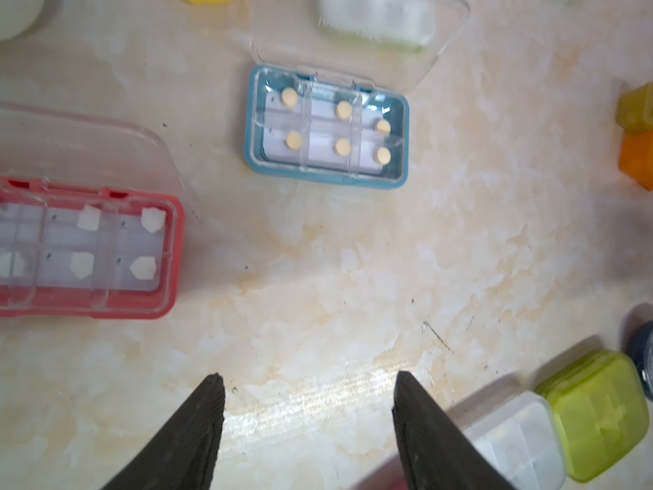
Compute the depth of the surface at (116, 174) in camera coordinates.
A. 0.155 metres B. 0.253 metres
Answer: A
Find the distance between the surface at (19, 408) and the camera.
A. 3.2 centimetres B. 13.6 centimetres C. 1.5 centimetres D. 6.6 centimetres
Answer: B
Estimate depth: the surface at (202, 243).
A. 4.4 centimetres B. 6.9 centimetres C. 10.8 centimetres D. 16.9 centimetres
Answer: D
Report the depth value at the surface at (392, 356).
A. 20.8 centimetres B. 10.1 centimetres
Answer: A
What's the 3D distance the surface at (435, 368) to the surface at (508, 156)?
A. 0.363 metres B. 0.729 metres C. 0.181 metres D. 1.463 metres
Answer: C
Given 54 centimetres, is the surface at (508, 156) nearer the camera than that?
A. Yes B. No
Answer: A
